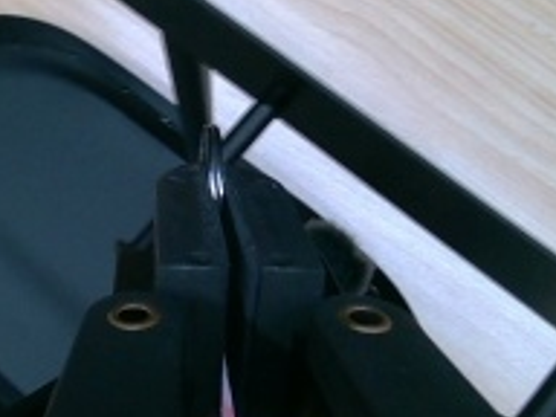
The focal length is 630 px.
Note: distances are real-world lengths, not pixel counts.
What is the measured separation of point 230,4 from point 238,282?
0.263 m

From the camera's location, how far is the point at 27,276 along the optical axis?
0.917ft

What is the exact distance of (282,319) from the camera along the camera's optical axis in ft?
0.267

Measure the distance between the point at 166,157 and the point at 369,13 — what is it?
126mm

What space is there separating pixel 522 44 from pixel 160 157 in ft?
0.605

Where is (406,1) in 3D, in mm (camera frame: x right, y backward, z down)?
(62, -329, -104)

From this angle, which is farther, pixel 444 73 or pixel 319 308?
pixel 444 73

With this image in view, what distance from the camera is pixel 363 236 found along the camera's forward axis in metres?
0.304

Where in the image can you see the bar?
[415, 160]

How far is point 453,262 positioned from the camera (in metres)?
0.305

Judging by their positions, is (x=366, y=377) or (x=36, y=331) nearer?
(x=366, y=377)

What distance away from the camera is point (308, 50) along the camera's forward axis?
0.320 m

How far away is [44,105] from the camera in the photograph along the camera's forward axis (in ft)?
0.969

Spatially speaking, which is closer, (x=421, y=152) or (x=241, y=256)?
(x=241, y=256)

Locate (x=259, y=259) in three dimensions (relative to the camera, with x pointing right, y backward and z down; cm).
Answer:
(-0.3, -8.1, 0.6)

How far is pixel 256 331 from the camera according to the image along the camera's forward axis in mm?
81

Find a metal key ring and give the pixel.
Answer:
[212,160]

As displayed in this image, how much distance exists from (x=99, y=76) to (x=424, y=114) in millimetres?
158

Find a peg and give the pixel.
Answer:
[259, 117]

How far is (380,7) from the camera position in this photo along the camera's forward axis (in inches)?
12.89
